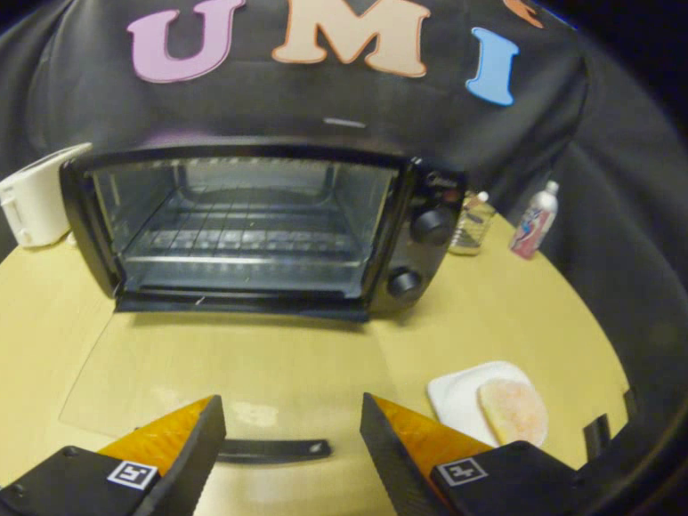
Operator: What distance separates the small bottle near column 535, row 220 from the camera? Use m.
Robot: ~0.522 m
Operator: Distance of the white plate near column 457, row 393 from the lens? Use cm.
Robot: ~25.0 cm
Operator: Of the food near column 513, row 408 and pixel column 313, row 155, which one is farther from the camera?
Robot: the food near column 513, row 408
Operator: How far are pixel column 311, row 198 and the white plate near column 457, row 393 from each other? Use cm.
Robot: ~36.3 cm
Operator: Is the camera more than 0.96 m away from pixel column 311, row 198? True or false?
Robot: false
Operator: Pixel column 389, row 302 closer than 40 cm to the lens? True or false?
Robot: true
